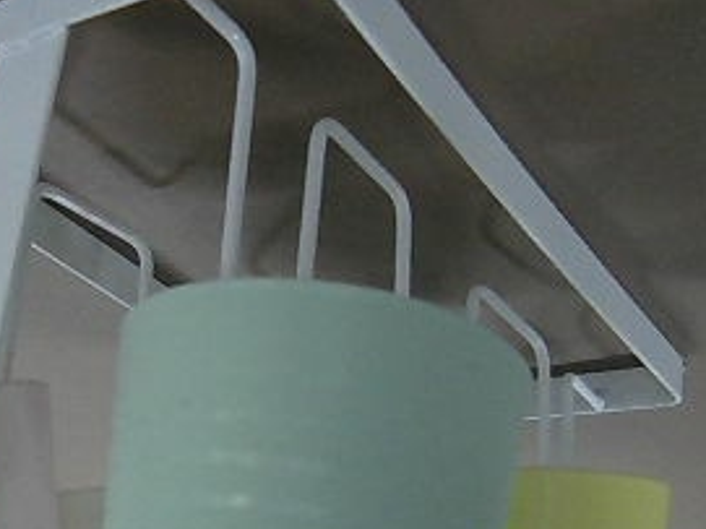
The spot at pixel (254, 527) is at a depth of 6.9 in.
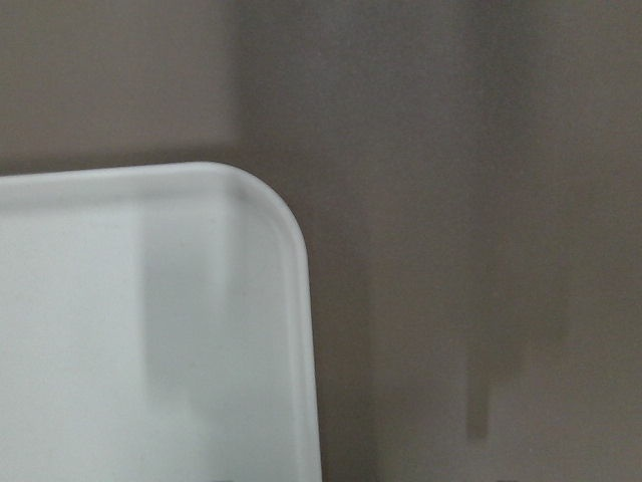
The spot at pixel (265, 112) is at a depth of 6.5 in.
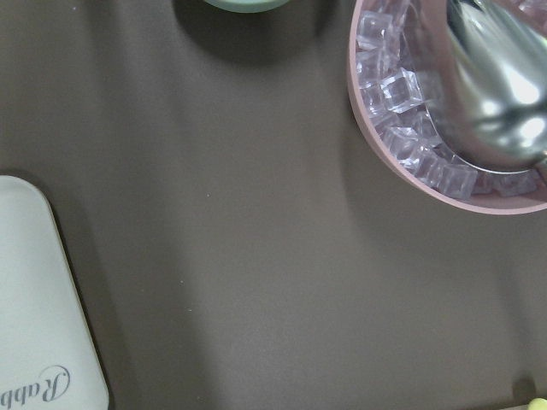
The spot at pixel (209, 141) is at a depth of 13.0 in.
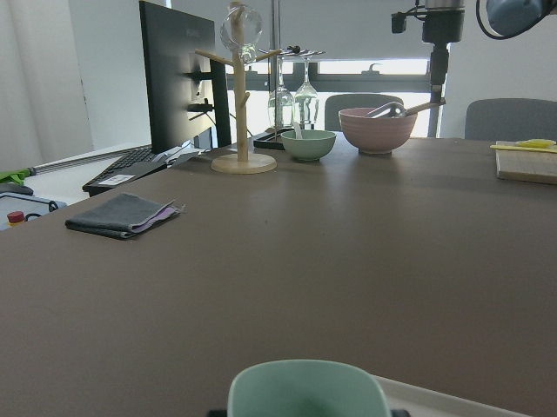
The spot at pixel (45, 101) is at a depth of 90.8 in.
